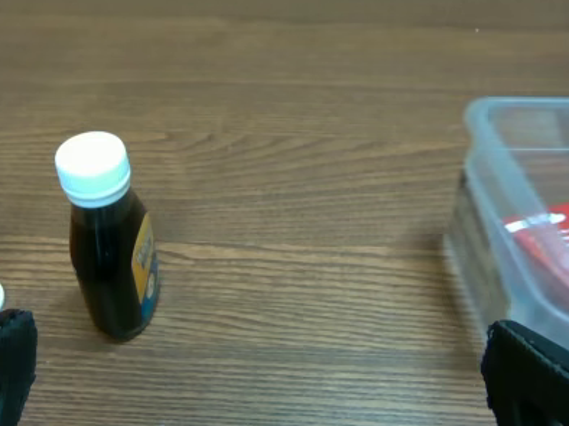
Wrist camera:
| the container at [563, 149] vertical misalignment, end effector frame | 40 millimeters down |
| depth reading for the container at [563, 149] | 282 millimeters |
